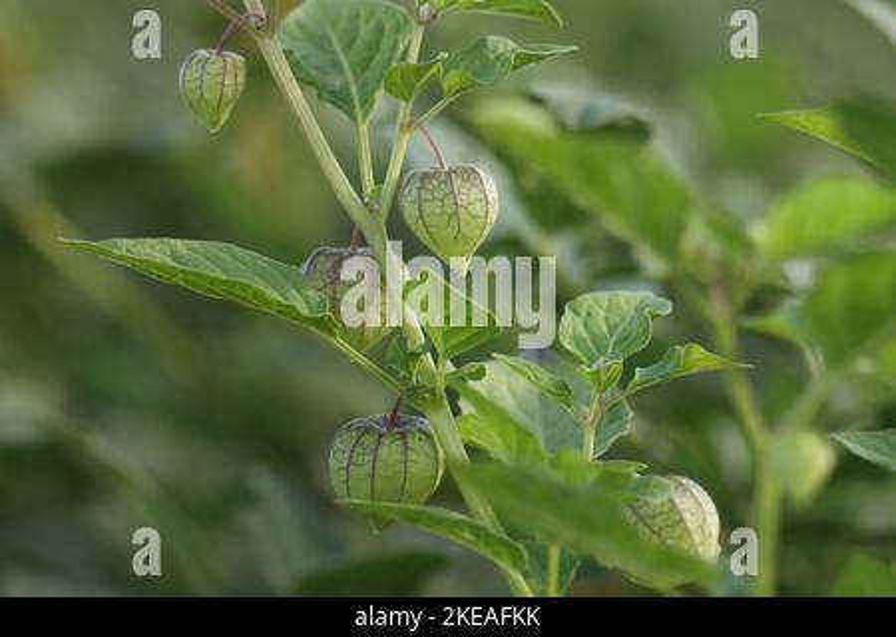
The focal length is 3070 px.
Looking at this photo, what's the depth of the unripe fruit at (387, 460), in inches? 24
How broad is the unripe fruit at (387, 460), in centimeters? 2
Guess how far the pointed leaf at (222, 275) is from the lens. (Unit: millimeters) 582
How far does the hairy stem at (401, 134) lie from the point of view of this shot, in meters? 0.60
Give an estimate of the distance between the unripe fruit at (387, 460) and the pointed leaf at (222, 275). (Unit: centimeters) 5
